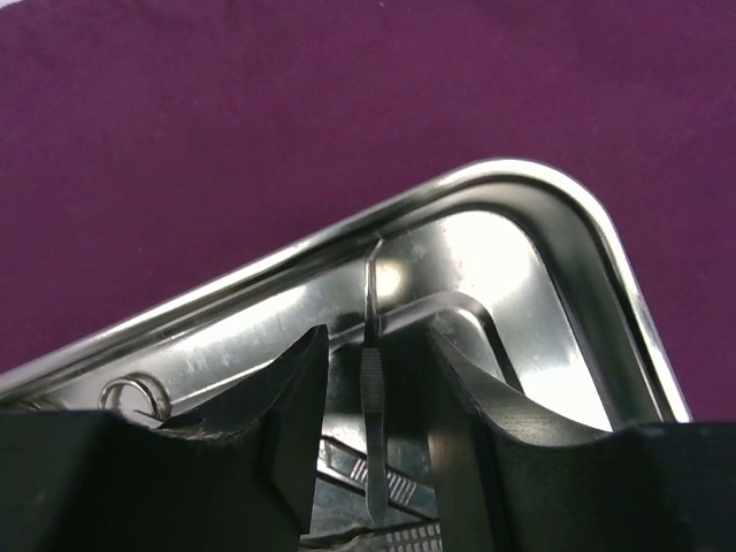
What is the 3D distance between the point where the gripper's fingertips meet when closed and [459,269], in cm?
3.9

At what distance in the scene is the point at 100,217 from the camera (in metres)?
0.167

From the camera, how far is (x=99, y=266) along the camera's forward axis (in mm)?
169

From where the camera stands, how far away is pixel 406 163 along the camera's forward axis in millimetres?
157

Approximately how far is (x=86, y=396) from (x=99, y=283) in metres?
0.044

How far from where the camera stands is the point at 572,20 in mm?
149

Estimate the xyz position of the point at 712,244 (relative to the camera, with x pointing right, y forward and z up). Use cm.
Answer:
(11.3, 15.1, 1.3)

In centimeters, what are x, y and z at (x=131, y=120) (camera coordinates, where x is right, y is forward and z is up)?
(-9.0, 16.3, 5.9)

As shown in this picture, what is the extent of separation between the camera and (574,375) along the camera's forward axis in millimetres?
157

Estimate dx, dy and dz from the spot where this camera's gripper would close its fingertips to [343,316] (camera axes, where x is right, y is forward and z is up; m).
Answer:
(-0.011, 0.013, 0.006)

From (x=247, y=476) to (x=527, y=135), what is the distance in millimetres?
138

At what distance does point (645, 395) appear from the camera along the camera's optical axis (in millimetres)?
122

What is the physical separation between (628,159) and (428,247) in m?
0.073

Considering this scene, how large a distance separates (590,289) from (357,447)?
0.097 metres

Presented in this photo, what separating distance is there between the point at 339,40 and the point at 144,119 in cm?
7.6

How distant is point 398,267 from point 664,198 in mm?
93

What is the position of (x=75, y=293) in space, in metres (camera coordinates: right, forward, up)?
(-0.115, 0.170, -0.004)

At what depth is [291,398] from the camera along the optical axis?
0.287 feet

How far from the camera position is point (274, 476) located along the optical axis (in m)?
0.073

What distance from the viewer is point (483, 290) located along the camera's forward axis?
158 millimetres

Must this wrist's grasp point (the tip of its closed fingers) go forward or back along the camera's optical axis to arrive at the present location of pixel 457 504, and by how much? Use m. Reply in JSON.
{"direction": "back", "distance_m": 0.066}

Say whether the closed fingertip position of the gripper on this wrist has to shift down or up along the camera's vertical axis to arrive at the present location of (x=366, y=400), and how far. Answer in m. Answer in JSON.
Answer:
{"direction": "down", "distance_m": 0.024}
